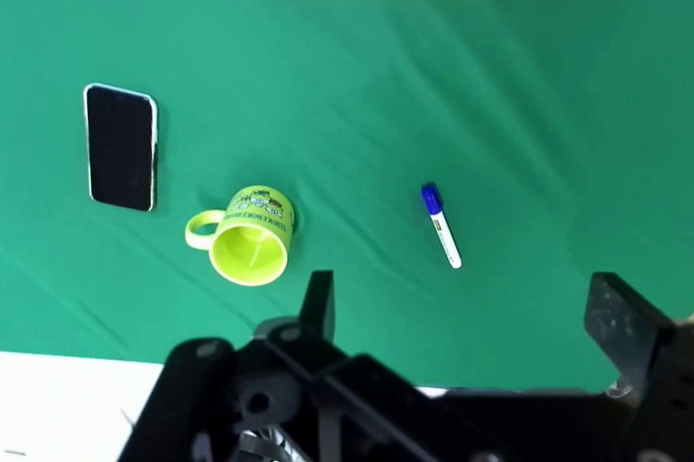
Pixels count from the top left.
Camera distance of the mug (cm)? Tell me briefly.
Answer:
About 61.1 centimeters.
Camera distance of the marker (cm)? Tell me briefly.
Answer:
About 59.3 centimeters.
Camera distance of the phone (cm)? Tell me briefly.
Answer:
About 52.6 centimeters.
Before I pick it up, is the phone wider than 20 centimeters? Reply YES or NO.
Answer:
NO
